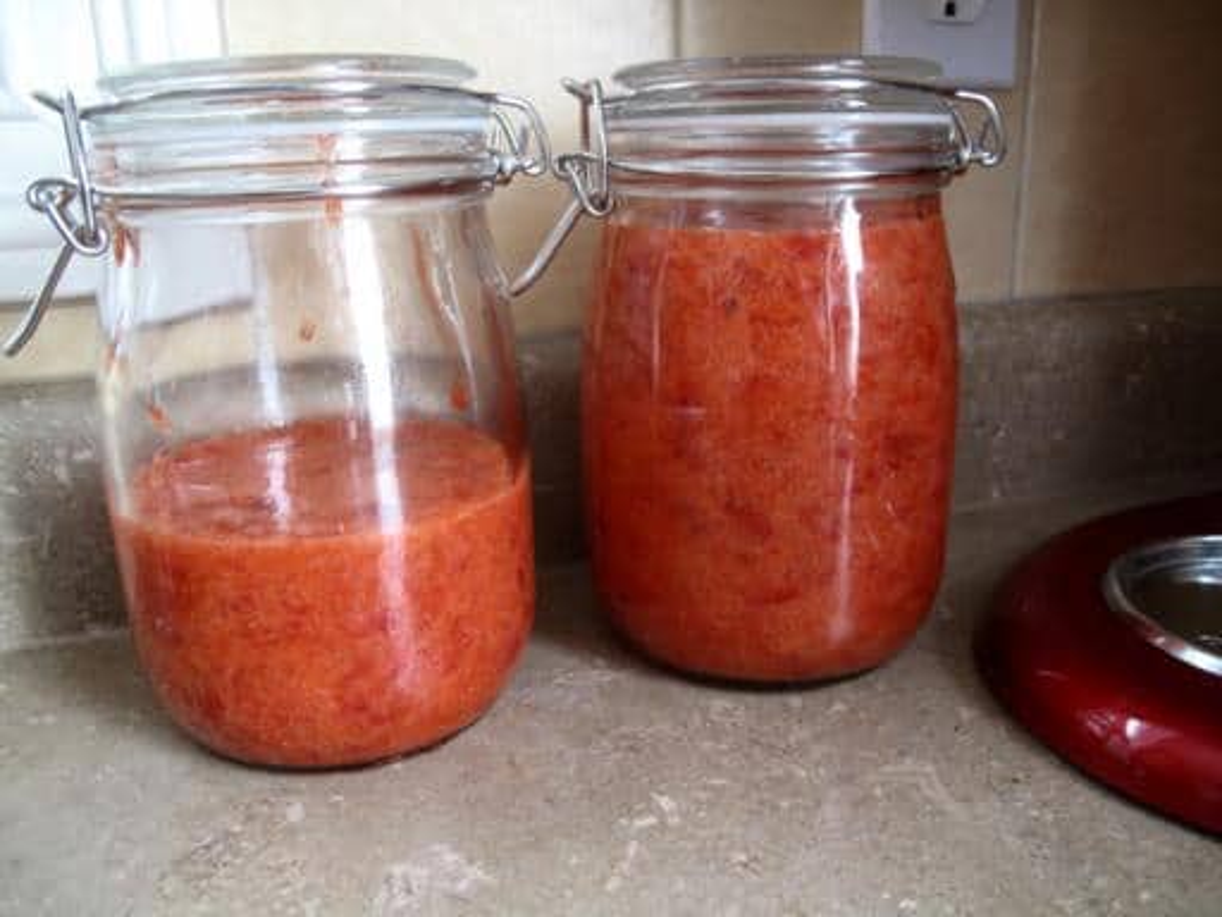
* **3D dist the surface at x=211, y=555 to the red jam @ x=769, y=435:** 0.147 m
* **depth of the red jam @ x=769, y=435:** 0.458 m
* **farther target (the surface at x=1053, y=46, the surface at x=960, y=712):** the surface at x=1053, y=46
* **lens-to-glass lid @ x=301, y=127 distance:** 0.422 m
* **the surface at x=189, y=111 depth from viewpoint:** 0.419 m
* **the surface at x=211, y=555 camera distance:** 0.430 m
